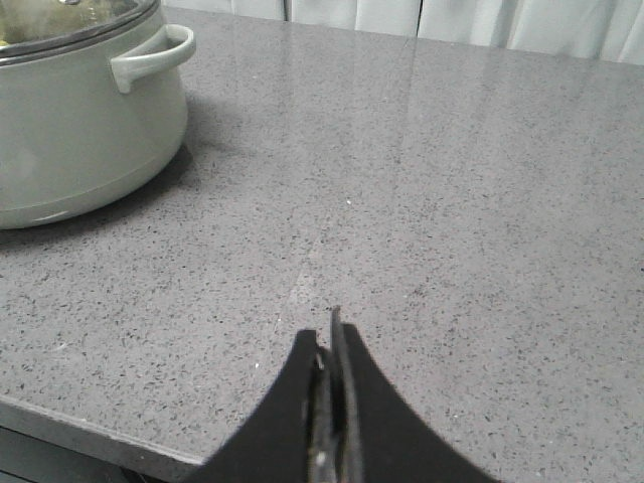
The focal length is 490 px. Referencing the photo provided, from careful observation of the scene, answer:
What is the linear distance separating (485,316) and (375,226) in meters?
0.11

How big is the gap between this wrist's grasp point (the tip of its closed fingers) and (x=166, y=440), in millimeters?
186

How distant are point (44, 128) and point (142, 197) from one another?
0.11 meters

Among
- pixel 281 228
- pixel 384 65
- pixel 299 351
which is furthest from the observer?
pixel 384 65

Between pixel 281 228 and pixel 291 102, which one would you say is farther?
pixel 291 102

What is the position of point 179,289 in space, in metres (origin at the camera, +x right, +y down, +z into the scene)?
(-0.096, 0.041, 0.342)

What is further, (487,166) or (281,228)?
(487,166)

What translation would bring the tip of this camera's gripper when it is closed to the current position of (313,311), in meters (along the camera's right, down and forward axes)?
(-0.007, 0.022, 0.213)

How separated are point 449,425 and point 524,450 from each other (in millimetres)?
39

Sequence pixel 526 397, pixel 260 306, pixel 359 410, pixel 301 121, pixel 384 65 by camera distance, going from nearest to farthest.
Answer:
pixel 359 410 < pixel 526 397 < pixel 260 306 < pixel 301 121 < pixel 384 65

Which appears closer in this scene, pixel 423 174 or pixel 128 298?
pixel 128 298

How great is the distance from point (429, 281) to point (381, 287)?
0.115 ft

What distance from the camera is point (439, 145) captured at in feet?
1.62

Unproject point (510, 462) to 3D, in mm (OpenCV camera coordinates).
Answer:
(99, 120, 258)

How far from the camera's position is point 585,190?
44.1 centimetres

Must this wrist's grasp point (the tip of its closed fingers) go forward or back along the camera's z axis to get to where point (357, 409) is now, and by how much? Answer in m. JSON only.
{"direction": "back", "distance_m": 0.037}

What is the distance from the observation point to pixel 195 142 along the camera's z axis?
48.7 cm

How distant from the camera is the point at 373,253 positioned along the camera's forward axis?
0.37 meters

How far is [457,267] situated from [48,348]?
27.6 cm

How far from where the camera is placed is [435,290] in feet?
1.14

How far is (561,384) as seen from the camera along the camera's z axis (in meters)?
0.29

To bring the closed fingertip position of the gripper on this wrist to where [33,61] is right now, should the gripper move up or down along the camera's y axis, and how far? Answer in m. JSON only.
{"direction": "up", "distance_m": 0.133}

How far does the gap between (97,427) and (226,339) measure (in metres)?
0.08

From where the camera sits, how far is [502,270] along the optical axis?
364mm

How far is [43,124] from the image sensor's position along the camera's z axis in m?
0.32

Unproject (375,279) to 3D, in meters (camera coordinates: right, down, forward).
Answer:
(0.041, 0.035, 0.353)

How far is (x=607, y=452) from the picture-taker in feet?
0.86
